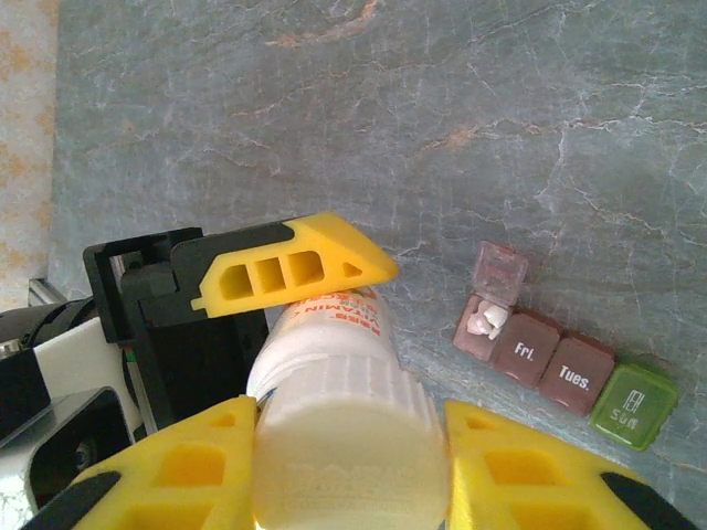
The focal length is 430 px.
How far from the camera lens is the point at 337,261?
138 mm

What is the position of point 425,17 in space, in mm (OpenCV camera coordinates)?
(43, -156, 274)

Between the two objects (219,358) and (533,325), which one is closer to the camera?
(219,358)

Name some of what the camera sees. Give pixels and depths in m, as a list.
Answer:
- containers (563, 370): 0.236 m
- table (442, 110): 0.277 m

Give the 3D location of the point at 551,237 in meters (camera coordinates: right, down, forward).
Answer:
(0.113, -0.014, 0.252)

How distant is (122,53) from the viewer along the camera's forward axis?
459 mm

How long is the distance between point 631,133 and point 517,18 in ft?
0.30

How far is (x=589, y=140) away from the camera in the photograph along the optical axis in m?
0.23

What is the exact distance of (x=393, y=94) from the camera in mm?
294

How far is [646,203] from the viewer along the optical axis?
22.4cm

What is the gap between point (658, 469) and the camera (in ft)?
0.78

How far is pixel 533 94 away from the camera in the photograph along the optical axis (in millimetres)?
247

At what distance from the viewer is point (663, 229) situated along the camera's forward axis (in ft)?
0.73

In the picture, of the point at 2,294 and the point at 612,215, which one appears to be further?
the point at 2,294

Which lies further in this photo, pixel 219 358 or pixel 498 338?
pixel 498 338

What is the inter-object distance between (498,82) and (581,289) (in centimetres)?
13.1

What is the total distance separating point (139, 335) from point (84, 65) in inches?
20.02

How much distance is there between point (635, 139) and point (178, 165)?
15.24 inches
